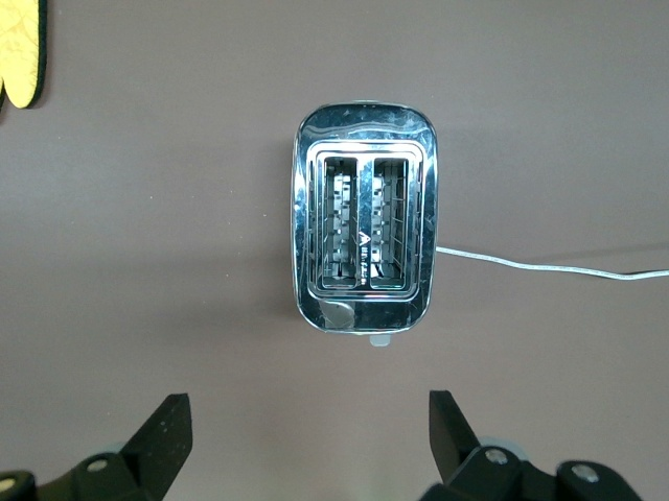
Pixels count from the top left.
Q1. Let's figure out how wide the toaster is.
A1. Roughly 15.3 cm.

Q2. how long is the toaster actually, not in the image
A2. Roughly 24.4 cm.

